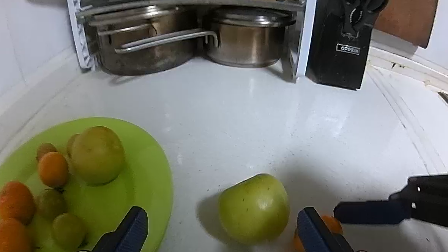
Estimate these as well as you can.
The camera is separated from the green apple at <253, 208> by 135 mm.
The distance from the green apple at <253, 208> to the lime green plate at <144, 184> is 94 mm.
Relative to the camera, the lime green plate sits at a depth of 181 mm.
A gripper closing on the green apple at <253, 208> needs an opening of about 46 mm.
